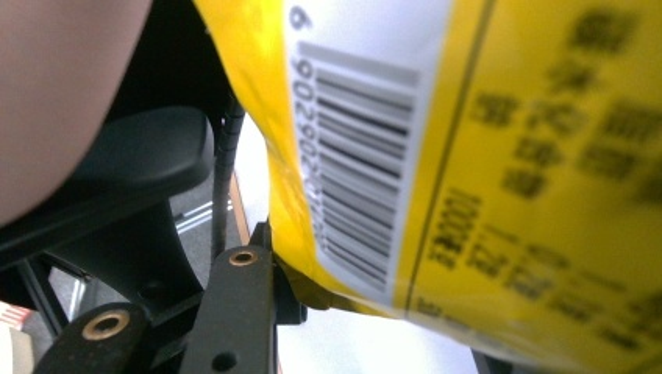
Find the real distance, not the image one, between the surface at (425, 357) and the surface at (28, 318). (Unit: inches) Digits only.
53.6
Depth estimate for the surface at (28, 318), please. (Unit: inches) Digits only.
41.2
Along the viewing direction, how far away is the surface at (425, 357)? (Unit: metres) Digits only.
0.164
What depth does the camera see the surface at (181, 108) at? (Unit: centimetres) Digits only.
26.0
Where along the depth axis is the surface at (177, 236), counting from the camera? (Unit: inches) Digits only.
11.6
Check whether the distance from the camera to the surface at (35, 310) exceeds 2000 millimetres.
No.
